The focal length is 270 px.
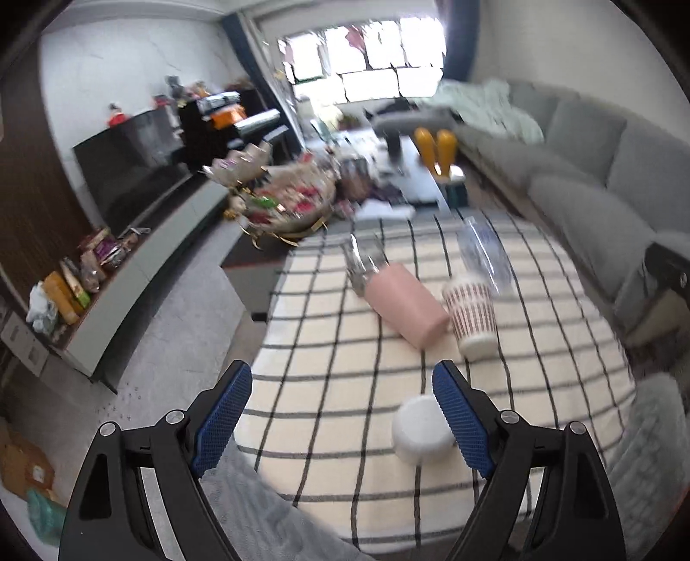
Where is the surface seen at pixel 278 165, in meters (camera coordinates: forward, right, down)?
(2.750, -0.736, -1.483)

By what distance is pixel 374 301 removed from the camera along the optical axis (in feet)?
1.161

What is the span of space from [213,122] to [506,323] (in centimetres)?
260.1

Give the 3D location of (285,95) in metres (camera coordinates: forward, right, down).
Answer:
(2.703, -0.737, -2.586)

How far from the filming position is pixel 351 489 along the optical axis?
0.225 metres

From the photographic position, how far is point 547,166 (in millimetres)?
936

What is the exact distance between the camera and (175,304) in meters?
1.329

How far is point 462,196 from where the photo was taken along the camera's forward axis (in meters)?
1.435

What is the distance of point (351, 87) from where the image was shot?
352.6 cm

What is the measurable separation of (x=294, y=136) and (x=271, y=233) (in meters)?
2.817

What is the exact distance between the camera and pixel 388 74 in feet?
10.737

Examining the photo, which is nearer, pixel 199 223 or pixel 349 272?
pixel 349 272

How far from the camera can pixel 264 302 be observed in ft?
2.725

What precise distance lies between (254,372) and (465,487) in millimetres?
310

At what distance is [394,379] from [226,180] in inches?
23.83

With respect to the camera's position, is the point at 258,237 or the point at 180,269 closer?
the point at 258,237

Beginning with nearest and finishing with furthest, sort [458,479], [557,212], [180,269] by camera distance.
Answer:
1. [458,479]
2. [557,212]
3. [180,269]
